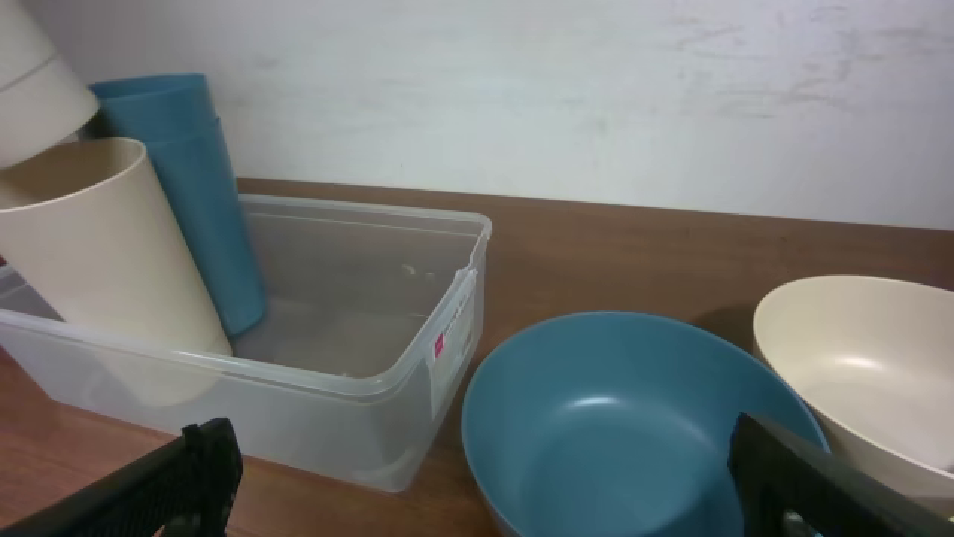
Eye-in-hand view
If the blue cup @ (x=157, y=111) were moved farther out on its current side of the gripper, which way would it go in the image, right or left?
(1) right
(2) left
2
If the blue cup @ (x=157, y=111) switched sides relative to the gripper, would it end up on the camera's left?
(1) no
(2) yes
1
